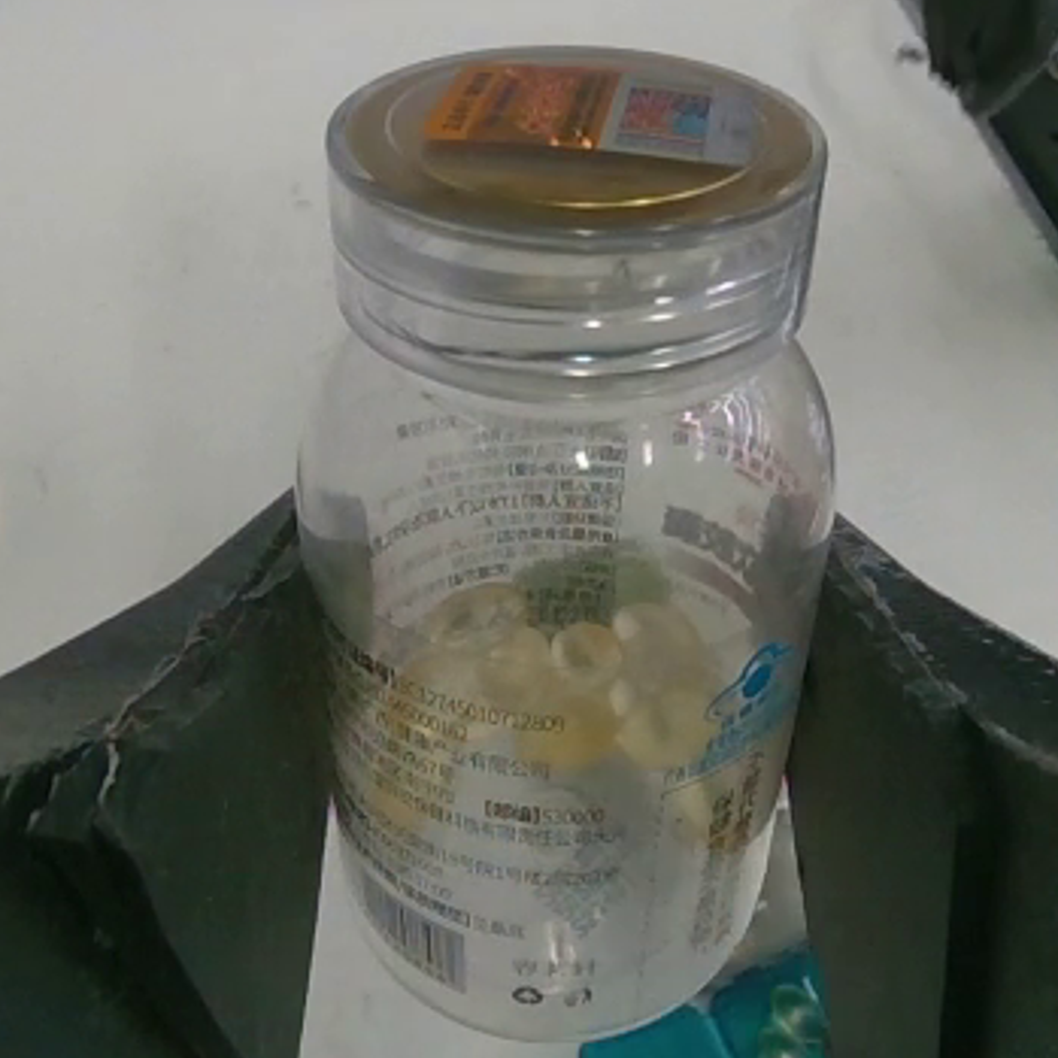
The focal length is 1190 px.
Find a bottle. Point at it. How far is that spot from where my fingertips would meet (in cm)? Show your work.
Where the fingertips would meet: pixel (565, 520), depth: about 14.9 cm
Bottle: pixel (568, 492), depth: about 8.9 cm
Forward = object depth - fingertip depth = 8.9 - 14.9 = -6.0 cm
Right of the fingertips: about 0.0 cm
Down from the fingertips: about -0.9 cm
Distance = sqrt(forward^2 + right^2 + down^2) = sqrt((-6.0)^2 + 0.0^2 + (-0.9)^2) = 6.1 cm
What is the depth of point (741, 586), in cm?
9.8
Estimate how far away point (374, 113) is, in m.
0.091
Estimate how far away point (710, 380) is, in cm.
8.6
